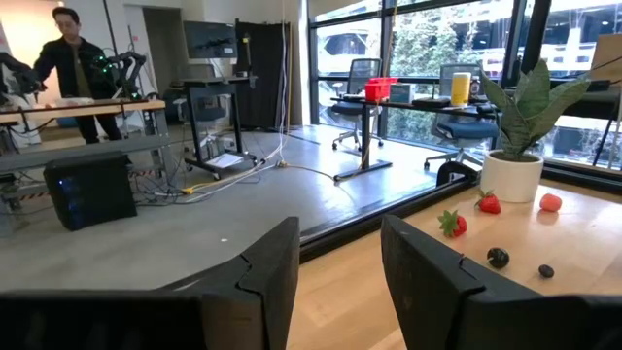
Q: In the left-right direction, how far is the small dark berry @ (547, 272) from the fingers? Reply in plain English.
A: I'd say 0.267 metres to the right.
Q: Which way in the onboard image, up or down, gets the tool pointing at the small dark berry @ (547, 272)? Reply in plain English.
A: It's down.
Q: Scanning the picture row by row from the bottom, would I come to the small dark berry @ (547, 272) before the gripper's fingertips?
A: Yes.
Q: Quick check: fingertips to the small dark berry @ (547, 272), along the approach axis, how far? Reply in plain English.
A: 0.214 metres along the approach axis.
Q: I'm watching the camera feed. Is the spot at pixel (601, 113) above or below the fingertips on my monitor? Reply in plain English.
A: The spot at pixel (601, 113) appears above the fingertips in the picture.
